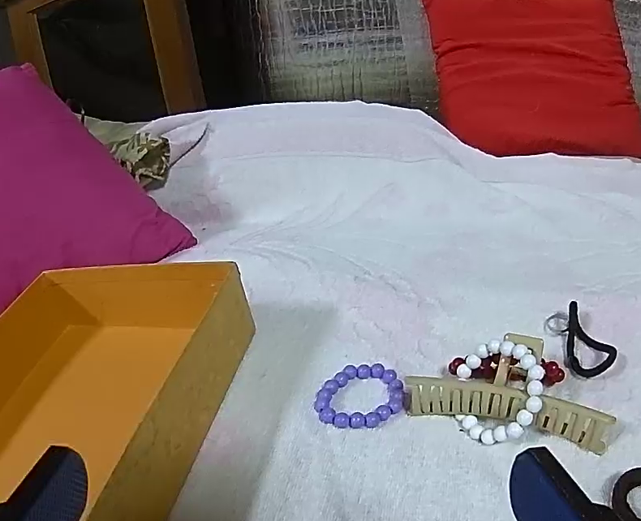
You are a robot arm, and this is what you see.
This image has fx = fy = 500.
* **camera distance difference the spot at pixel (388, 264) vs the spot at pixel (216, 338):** 13.9 cm
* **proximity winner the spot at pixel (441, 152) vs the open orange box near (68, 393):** the open orange box near (68, 393)
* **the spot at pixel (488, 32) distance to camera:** 86.2 cm
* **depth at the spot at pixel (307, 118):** 70.9 cm
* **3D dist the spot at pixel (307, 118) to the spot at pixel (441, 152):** 20.6 cm
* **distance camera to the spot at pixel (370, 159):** 63.0 cm
